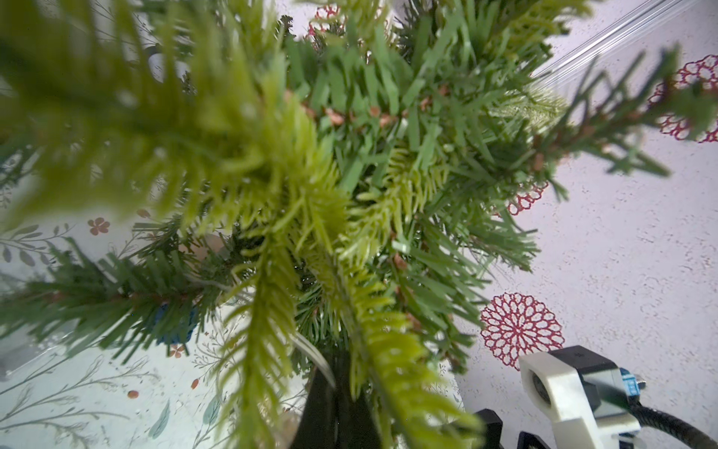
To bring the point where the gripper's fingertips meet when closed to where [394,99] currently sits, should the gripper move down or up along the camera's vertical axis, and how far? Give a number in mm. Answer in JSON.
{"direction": "up", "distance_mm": 85}

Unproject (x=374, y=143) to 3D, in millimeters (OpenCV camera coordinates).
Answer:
(10, -23, 79)

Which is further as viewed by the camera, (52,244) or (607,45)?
(607,45)

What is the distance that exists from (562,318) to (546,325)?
0.122 feet

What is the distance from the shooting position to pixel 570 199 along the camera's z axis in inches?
24.38

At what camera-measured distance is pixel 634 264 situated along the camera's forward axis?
21.02 inches

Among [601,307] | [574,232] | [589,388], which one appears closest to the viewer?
[589,388]

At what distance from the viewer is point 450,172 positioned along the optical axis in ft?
0.315

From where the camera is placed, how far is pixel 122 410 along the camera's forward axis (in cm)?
20.7

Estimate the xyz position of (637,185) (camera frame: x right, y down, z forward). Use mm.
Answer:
(650, -76, 549)

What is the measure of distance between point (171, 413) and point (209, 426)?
3.7 cm

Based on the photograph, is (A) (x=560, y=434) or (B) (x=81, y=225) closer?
(A) (x=560, y=434)

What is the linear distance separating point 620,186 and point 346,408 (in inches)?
31.95

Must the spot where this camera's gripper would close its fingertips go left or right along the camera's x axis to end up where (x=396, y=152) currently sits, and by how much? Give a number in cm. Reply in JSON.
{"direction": "right", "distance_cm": 1.8}

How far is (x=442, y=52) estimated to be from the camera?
0.079 meters

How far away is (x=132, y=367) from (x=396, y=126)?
28.8cm

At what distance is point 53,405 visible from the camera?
0.604 feet

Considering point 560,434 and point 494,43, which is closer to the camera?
point 494,43

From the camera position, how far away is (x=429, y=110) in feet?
0.271

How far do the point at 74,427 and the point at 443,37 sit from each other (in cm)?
32.4

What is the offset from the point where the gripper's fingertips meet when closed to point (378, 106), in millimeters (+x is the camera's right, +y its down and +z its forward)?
(11, -83, -19)

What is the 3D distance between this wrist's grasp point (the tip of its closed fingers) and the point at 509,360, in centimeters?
75.2

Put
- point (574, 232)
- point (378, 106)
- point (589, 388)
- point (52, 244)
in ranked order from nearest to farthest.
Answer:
point (378, 106)
point (589, 388)
point (52, 244)
point (574, 232)

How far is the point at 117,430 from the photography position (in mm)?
201

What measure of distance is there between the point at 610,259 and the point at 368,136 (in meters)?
0.769

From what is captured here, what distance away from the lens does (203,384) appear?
0.828 feet

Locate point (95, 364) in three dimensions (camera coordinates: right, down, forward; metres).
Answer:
(-0.203, 0.110, 0.207)
